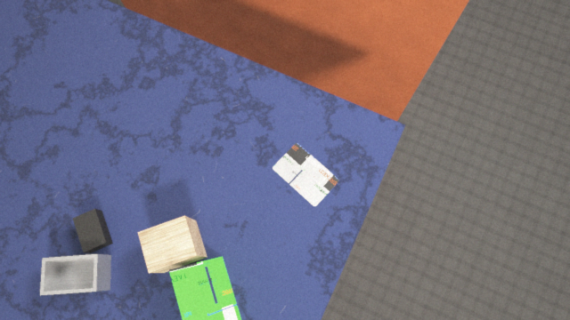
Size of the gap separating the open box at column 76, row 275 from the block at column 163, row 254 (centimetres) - 6.6 centimetres
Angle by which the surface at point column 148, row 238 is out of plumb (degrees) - 90 deg
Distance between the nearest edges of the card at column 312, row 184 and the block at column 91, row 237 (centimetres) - 25.5 centimetres
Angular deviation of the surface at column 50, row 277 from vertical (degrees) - 0 deg
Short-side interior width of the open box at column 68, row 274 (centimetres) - 3.9 centimetres
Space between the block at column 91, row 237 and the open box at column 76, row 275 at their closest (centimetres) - 0.5 centimetres
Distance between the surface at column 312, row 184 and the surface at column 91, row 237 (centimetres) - 32.1 centimetres
